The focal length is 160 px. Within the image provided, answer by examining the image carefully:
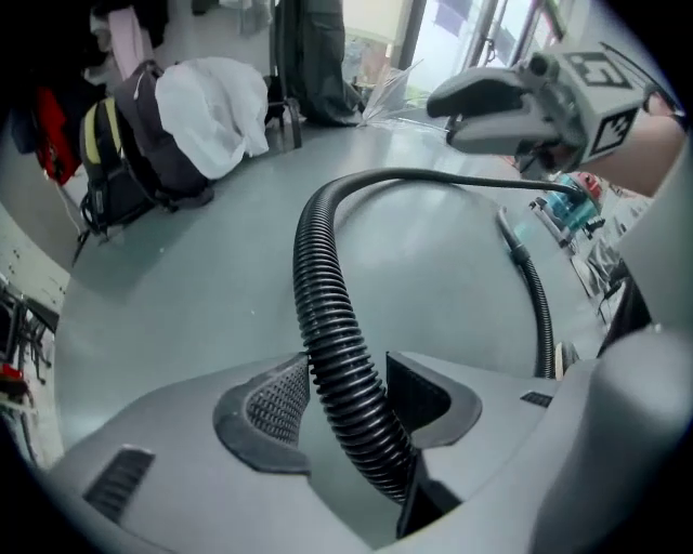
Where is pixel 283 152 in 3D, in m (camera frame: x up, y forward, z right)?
(0.466, 0.512, -0.241)

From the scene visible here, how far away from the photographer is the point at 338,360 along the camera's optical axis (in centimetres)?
9.7

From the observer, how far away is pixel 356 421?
0.257ft

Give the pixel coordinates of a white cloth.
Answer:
(211,114)

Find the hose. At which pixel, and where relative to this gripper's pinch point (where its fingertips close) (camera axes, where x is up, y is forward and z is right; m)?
(324, 315), offset (0.026, -0.001, -0.023)

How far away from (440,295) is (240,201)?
1.639 ft

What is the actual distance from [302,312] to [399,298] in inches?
7.40

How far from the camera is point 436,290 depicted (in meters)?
0.273

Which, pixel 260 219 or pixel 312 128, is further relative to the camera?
pixel 312 128

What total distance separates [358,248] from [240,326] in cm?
24.5

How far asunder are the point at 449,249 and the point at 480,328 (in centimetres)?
17.7

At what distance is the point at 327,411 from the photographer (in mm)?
89

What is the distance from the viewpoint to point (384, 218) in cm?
35.6

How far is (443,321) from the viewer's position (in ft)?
0.802

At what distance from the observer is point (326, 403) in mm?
90

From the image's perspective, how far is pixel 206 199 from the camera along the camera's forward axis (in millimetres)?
340

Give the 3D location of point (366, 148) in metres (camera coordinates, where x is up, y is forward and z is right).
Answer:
(0.530, 0.585, 0.082)

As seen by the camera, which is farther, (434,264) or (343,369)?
(434,264)

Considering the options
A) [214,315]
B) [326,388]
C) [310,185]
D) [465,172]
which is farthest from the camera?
[465,172]
